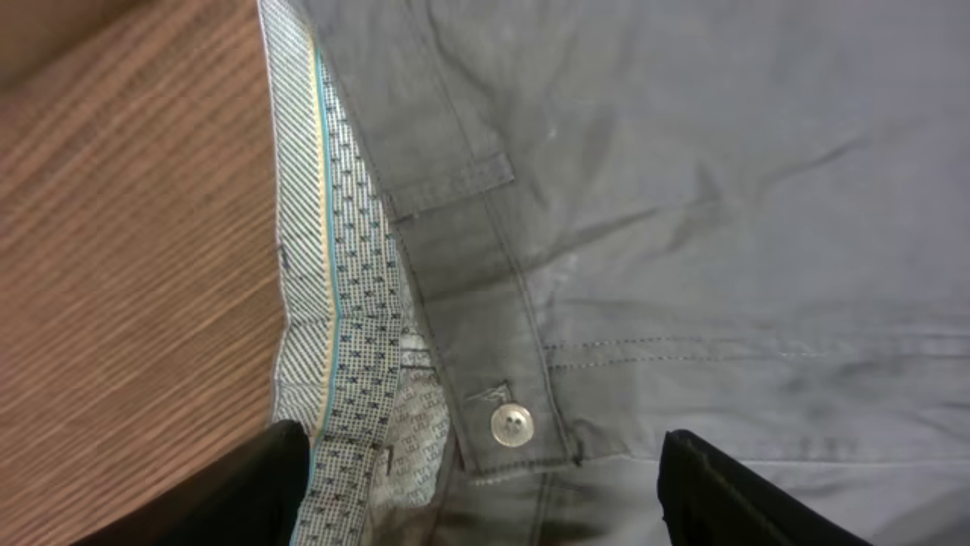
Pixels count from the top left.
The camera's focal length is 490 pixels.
Query: Determine the left-right offset of the button from the fingertips. (Unit: m) Just the number. Positive means left.
Result: -0.011
Query: Is the button beyond where the jaws end up after a 0.1 m advance along their pointing direction?
Result: No
